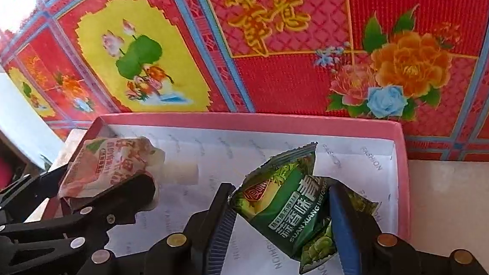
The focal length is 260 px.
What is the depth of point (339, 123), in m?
0.16
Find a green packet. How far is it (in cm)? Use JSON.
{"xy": [284, 201], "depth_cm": 10.6}
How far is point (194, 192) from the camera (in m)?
0.18
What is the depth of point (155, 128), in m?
0.22
